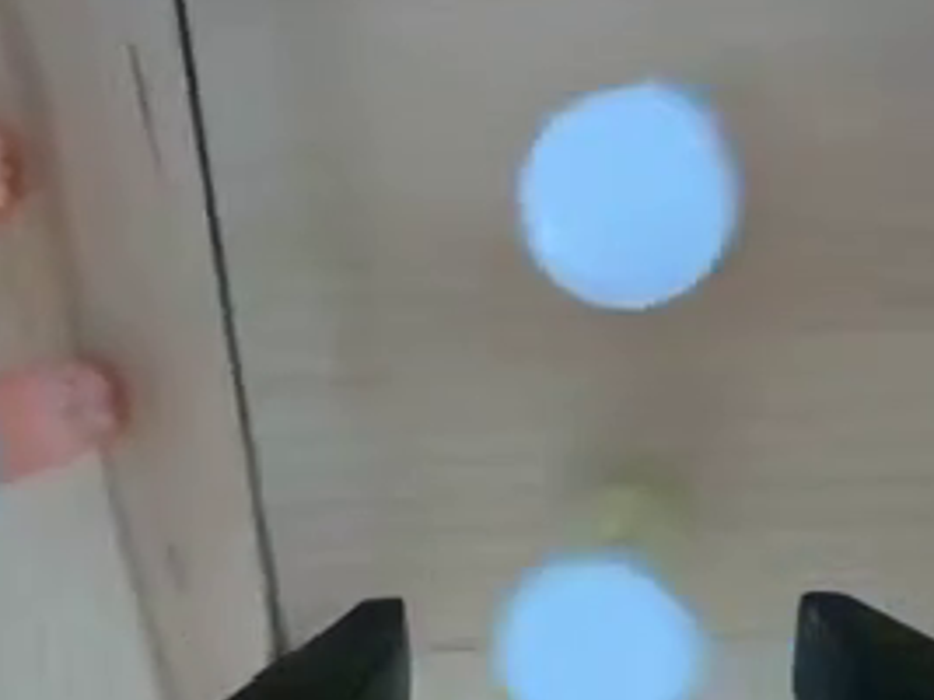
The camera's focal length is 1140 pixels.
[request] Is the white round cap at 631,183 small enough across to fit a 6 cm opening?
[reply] Yes.
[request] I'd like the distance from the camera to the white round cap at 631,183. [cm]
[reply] ~13 cm.
